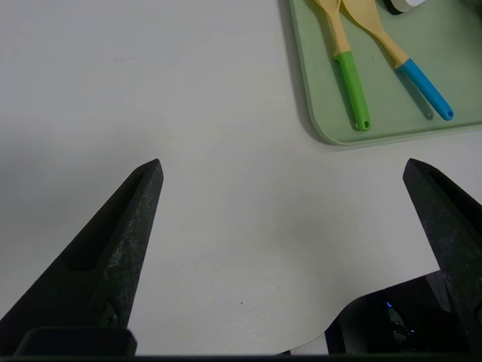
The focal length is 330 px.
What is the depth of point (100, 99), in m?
0.252
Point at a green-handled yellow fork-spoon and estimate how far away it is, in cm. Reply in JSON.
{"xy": [343, 56], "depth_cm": 30.4}
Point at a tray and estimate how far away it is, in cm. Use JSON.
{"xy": [439, 33], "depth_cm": 36.1}
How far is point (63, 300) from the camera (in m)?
0.067
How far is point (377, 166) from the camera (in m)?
0.324
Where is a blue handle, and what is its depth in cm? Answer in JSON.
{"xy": [408, 68], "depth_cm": 32.8}
